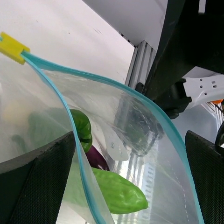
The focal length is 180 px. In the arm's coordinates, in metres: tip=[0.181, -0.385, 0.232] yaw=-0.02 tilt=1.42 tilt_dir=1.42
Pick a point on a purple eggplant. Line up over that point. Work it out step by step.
Purple eggplant: at (96, 160)
Where the gripper would land: (44, 173)
Offset right in the picture ≈ 0.073 m
Offset up in the picture ≈ 0.024 m
Picture right, in the arm's axes = (cos(yaw), sin(yaw)) = (cos(-0.02), sin(-0.02)) = (1.000, -0.020)
Picture up, in the arm's axes = (-sin(yaw), cos(yaw)) = (0.020, 1.000)
Move = offset right * picture right + offset up * picture up = 0.073 * (1.000, -0.020) + 0.024 * (0.020, 1.000) = (0.073, 0.023) m
New position = tip + move = (0.181, -0.385) + (0.073, 0.023) = (0.254, -0.362) m
Length of the move = sqrt(0.073^2 + 0.023^2) = 0.077 m
Lined up to begin with (within 0.02 m)? 0.077 >= 0.02, so no
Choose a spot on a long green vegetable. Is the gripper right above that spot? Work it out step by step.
Long green vegetable: at (118, 197)
Where the gripper would land: (44, 173)
Offset right in the picture ≈ 0.072 m
Offset up in the picture ≈ -0.040 m
Picture right, in the arm's axes = (cos(yaw), sin(yaw)) = (cos(-0.02), sin(-0.02)) = (1.000, -0.020)
Picture up, in the arm's axes = (-sin(yaw), cos(yaw)) = (0.020, 1.000)
Move = offset right * picture right + offset up * picture up = 0.072 * (1.000, -0.020) + (-0.040) * (0.020, 1.000) = (0.071, -0.041) m
New position = tip + move = (0.181, -0.385) + (0.071, -0.041) = (0.252, -0.426) m
Length of the move = sqrt(0.071^2 + (-0.041)^2) = 0.082 m
Lined up (within 0.02 m)? 0.082 >= 0.02, so no
